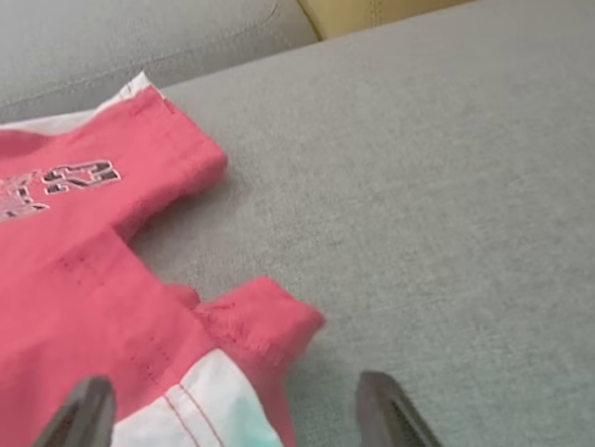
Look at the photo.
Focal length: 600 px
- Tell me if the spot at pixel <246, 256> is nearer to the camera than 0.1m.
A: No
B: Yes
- A
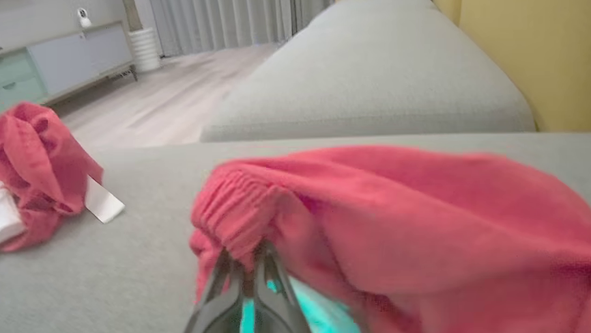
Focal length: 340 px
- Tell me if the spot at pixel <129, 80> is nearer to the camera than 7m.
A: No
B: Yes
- B
